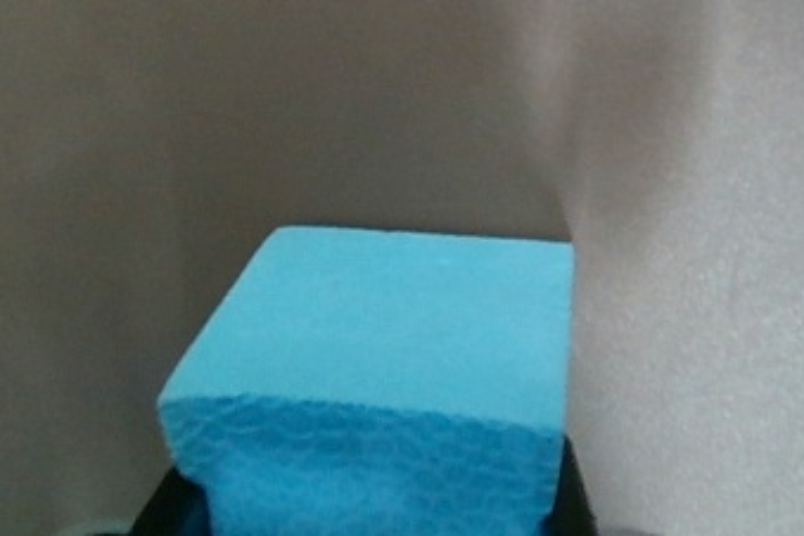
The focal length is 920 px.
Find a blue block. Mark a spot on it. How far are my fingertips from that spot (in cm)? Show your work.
Where the fingertips would meet: at (381, 511), depth ≈ 16.4 cm
Blue block: at (361, 409), depth ≈ 12.4 cm
Forward = object depth - fingertip depth = 12.4 - 16.4 = -4.0 cm
Right of the fingertips ≈ 0.0 cm
Down from the fingertips ≈ -2.9 cm
Distance = √(forward² + right² + down²) = √((-4.0)² + 0.0² + (-2.9)²) = 4.9 cm
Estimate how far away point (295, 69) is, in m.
0.176
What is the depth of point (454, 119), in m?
0.174
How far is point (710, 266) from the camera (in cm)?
17.5
